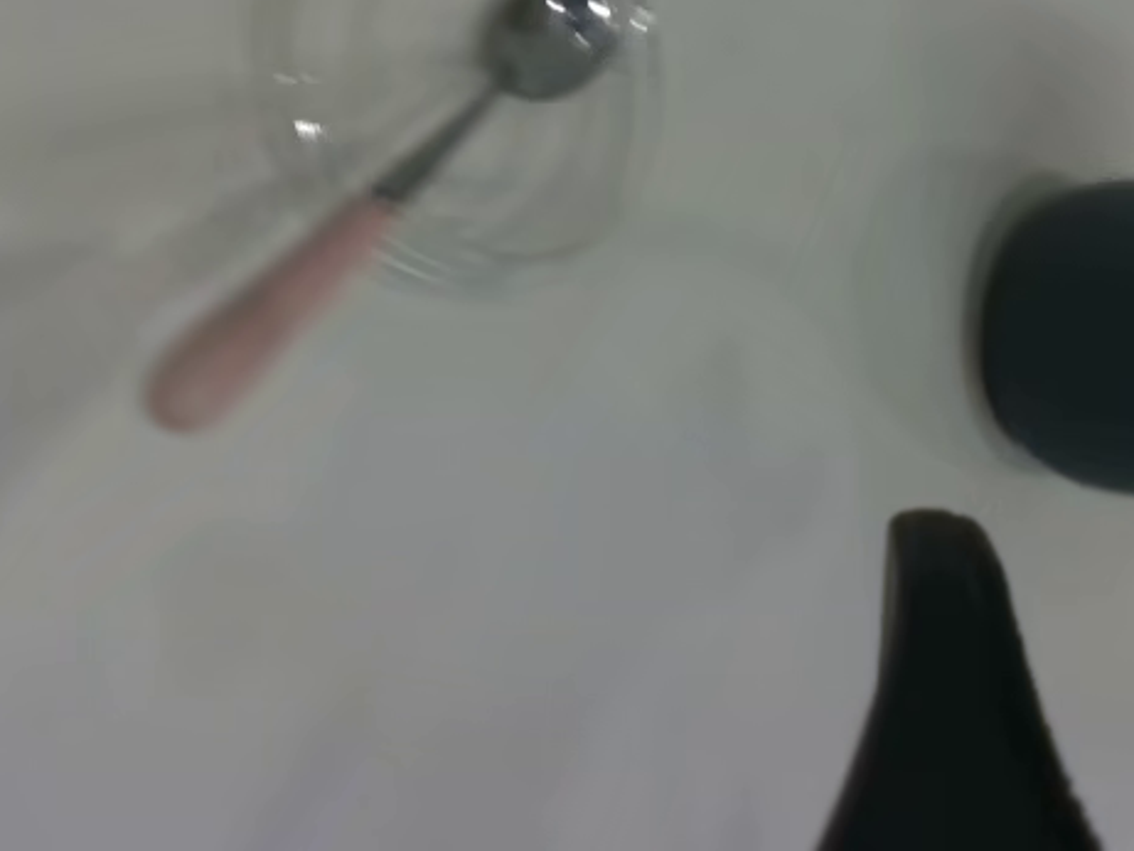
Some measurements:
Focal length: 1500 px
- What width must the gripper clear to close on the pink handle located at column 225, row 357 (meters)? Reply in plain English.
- The real-world width of the pink handle located at column 225, row 357 is close to 0.013m.
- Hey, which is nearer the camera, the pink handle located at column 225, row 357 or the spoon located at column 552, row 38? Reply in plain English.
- Between the pink handle located at column 225, row 357 and the spoon located at column 552, row 38, the lens is nearest to the pink handle.
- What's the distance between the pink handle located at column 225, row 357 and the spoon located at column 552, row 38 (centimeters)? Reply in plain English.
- Straight-line distance, the pink handle located at column 225, row 357 to the spoon located at column 552, row 38: 10.2cm.
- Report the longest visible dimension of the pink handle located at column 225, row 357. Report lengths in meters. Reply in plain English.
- The length of the pink handle located at column 225, row 357 is about 0.061m.
